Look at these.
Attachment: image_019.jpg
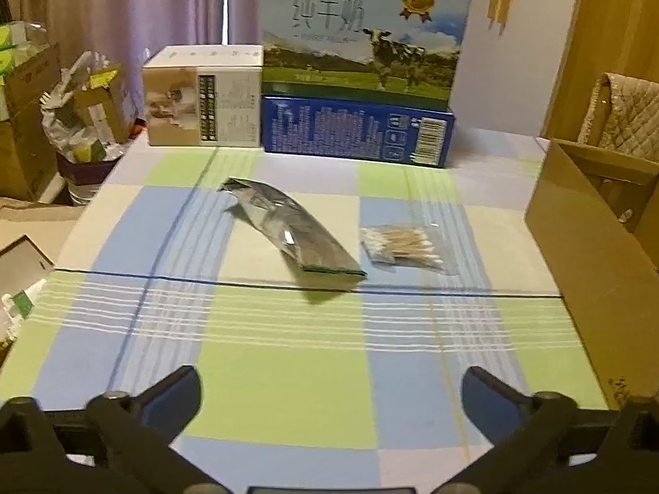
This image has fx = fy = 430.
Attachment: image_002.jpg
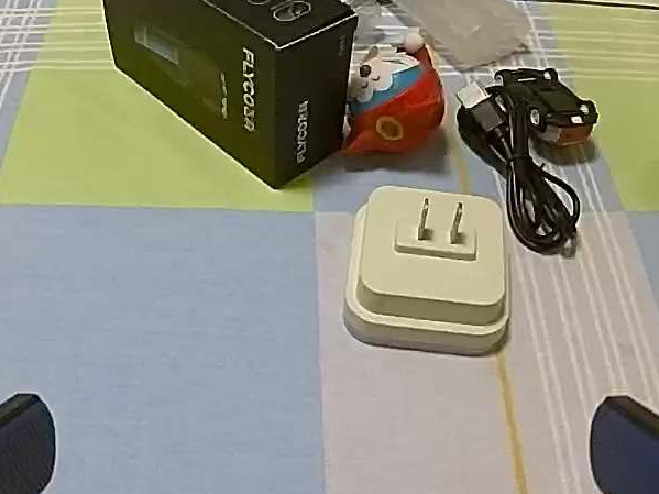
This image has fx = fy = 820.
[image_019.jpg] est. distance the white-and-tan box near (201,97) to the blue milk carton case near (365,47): 9.6 inches
